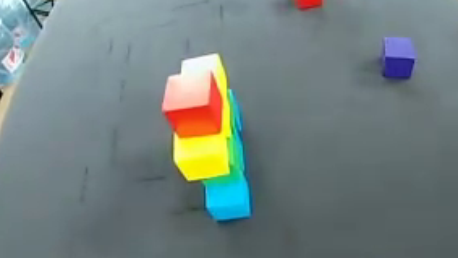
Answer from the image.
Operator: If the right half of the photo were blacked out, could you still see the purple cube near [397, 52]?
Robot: No.
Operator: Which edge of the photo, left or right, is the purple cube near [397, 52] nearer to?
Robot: Right.
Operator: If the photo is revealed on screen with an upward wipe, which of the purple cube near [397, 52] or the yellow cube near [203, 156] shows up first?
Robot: The yellow cube.
